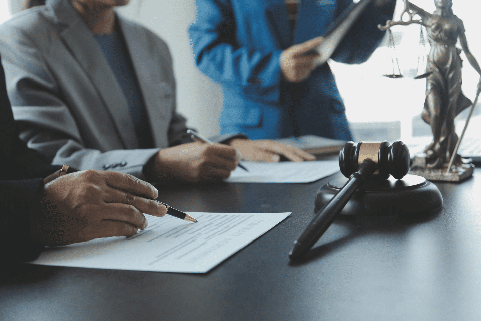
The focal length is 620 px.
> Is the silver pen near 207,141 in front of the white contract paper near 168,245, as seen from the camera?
no
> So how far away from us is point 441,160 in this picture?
I'd estimate 84.9 cm.
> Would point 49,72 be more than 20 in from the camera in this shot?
yes
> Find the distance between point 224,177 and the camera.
It's roughly 95.9 cm from the lens.
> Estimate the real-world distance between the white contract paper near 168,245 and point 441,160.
Close to 42.4 cm.
